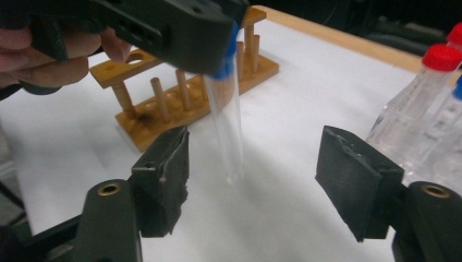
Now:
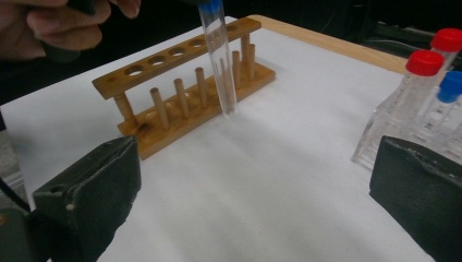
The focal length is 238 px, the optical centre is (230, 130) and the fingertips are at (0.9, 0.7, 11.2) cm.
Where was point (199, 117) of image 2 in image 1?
[201, 109]
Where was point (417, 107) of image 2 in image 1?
[428, 104]
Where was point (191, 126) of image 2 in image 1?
[192, 118]
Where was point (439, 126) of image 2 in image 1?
[452, 124]
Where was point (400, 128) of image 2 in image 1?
[409, 125]
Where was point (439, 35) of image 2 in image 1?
[456, 30]
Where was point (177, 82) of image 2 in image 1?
[178, 72]
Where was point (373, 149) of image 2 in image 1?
[379, 145]
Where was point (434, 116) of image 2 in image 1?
[447, 115]
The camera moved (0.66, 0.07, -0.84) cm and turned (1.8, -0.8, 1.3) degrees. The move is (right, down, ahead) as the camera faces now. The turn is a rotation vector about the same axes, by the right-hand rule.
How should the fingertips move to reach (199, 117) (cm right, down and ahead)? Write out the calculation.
Match in image 1: (201, 109)
Lens distortion: small
Corrected for the turn = (201, 109) rotated by (-1.8, 0.8, -1.3) degrees = (204, 117)
Parallax in x = 204 − 199 = 5 px, too small to triangulate
Depth by eye ≈ 31.3 cm
Right of the camera = (x − centre x) × depth ÷ focal length = (199 − 230) × 31.3 ÷ 238 = -4.1 cm
Down from the camera = (y − centre y) × depth ÷ focal length = (117 − 130) × 31.3 ÷ 238 = -1.7 cm
Offset = (right, down, depth) − fingertips = (-4.1, -1.7, 31.3) − (0.9, 0.7, 11.2) = (-5.0, -2.4, 20.1) cm
Would the fingertips close on that exact spot? no
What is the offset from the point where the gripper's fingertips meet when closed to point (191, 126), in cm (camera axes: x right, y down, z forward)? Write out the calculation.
Match in image 1: (192, 118)
Lens distortion: small
Corrected for the turn = (192, 118) rotated by (-1.8, 0.8, -1.3) degrees = (195, 126)
Parallax in x = 195 − 191 = 4 px, too small to triangulate
Depth by eye ≈ 30.9 cm
Right of the camera = (x − centre x) × depth ÷ focal length = (191 − 230) × 30.9 ÷ 238 = -5.1 cm
Down from the camera = (y − centre y) × depth ÷ focal length = (126 − 130) × 30.9 ÷ 238 = -0.5 cm
Offset = (right, down, depth) − fingertips = (-5.1, -0.5, 30.9) − (0.9, 0.7, 11.2) = (-6.0, -1.2, 19.7) cm
Would the fingertips close on that exact spot? no
